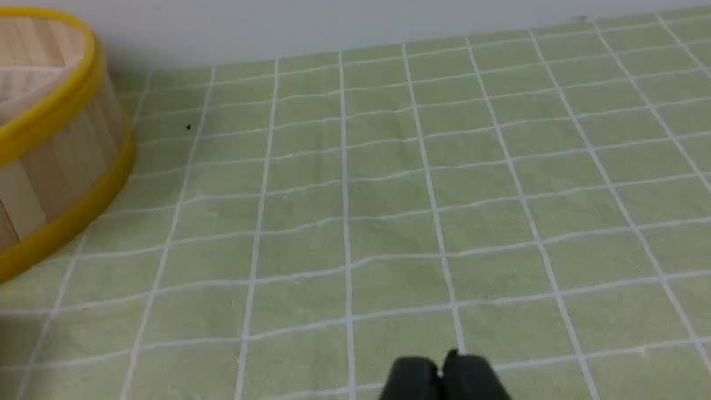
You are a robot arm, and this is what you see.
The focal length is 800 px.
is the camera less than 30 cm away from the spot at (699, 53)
no
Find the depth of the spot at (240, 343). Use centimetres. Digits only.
36
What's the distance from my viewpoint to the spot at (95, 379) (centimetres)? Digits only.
36
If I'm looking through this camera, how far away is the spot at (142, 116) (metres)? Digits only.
0.57
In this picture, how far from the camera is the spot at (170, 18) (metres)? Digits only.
0.60
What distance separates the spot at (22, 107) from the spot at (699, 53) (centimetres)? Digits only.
43
